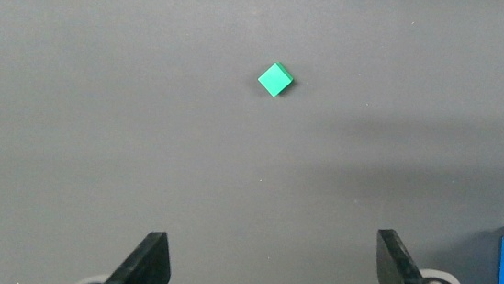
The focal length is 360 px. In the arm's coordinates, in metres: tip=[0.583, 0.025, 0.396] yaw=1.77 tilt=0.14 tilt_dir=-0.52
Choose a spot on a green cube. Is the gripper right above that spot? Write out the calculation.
Green cube: at (276, 78)
Going straight down, the gripper lands at: (313, 110)
Gap right in the picture ≈ -0.051 m
Gap up in the picture ≈ 0.053 m
Picture right, in the arm's axes = (cos(yaw), sin(yaw)) = (cos(1.77), sin(1.77)) = (-0.198, 0.980)
Picture up, in the arm's axes = (-sin(yaw), cos(yaw)) = (-0.980, -0.198)
Move = gap right × picture right + gap up × picture up = -0.051 × (-0.198, 0.980) + 0.053 × (-0.980, -0.198) = (-0.042, -0.060) m
Goal = tip + move = (0.583, 0.025) + (-0.042, -0.060) = (0.541, -0.035) m
Length of the move = √((-0.042)² + (-0.060)²) = 0.073 m
Lined up (within 0.02 m)? 0.073 ≥ 0.02, so no
